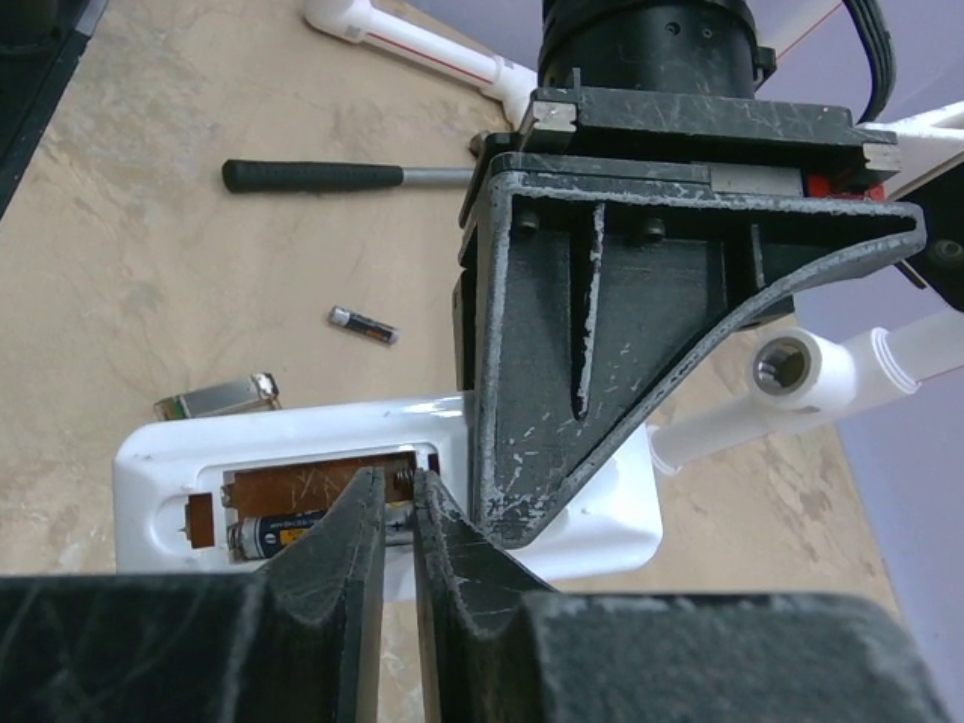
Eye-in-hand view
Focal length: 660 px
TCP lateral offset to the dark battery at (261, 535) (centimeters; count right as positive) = -3.2
